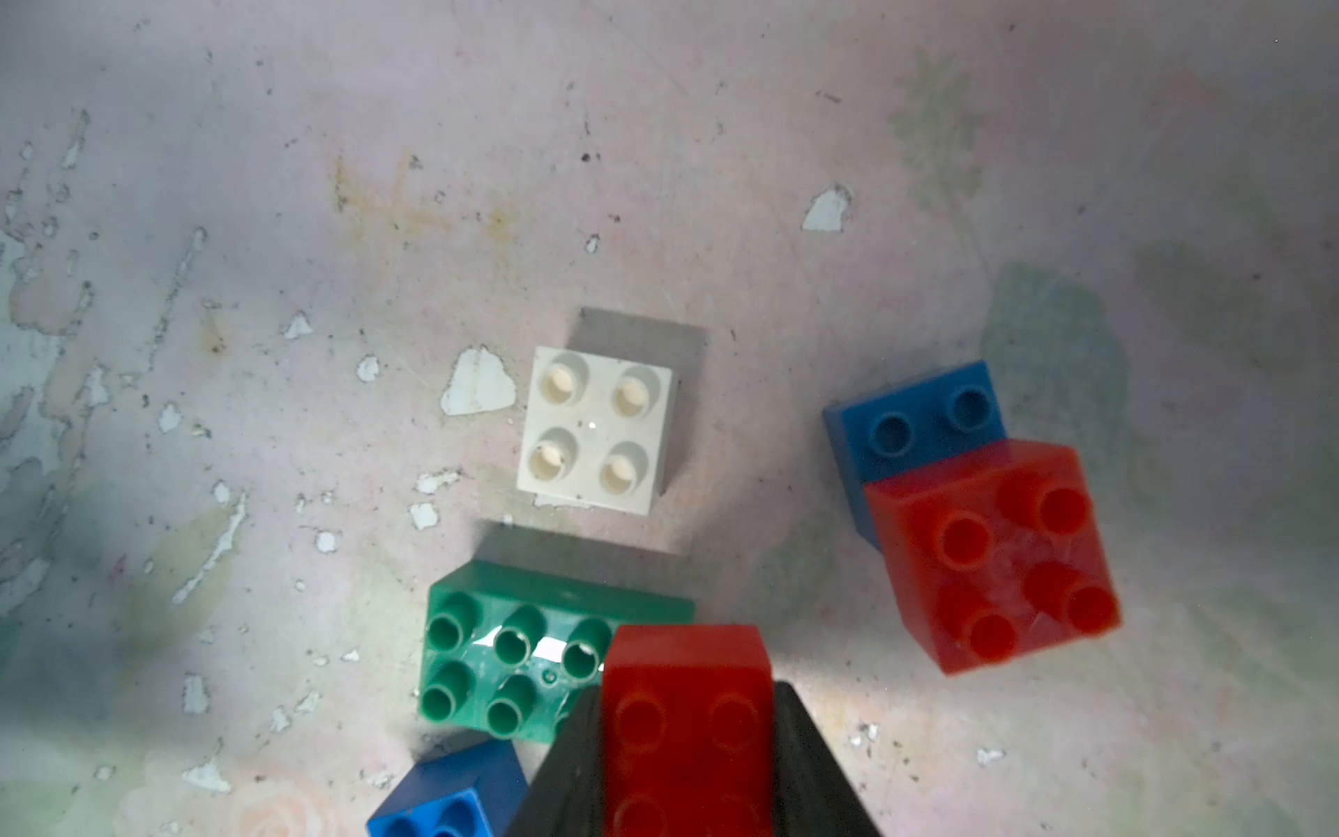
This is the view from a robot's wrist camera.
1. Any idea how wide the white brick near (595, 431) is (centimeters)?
Around 3.2 centimeters across.
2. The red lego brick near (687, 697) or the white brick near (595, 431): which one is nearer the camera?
Should be the red lego brick.
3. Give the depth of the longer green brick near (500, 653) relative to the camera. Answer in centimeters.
Maybe 11.1 centimeters.
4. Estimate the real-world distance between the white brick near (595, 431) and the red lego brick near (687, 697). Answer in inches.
approx 2.1 inches
